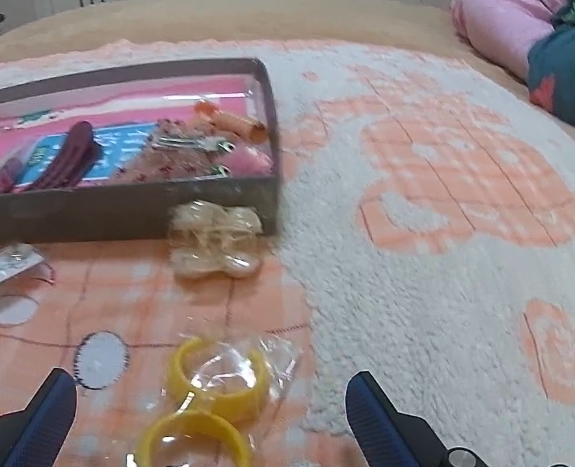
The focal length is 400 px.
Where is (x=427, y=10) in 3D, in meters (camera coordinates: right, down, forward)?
(0.616, -0.917, 1.395)

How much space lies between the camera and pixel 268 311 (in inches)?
6.86

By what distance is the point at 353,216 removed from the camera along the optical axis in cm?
23.1

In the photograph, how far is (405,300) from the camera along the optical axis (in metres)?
0.181

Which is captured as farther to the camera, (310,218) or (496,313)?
(310,218)

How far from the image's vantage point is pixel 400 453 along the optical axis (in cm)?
7.8

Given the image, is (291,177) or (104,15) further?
(104,15)

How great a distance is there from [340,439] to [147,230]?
0.484 feet

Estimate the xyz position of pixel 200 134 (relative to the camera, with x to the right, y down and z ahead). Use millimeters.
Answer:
(-55, -65, 250)

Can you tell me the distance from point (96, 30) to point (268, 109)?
757mm

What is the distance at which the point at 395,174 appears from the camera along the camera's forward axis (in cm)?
27.5

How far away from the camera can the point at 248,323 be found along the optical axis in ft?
0.553

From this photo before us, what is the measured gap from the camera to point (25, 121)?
0.345 metres

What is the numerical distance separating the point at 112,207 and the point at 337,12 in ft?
3.289

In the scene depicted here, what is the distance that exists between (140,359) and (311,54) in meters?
0.499

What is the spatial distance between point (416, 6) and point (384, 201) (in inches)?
63.43

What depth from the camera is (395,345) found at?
0.161 metres

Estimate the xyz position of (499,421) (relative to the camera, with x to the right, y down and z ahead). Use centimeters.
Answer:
(8.9, 7.1, 13.2)

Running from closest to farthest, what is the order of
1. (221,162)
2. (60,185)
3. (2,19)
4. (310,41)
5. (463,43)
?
(221,162), (60,185), (310,41), (463,43), (2,19)

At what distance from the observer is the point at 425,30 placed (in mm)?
926

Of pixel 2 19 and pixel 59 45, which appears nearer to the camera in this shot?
pixel 59 45

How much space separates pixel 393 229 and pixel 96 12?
1398 mm

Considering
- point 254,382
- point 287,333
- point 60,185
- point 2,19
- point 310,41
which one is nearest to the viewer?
point 254,382
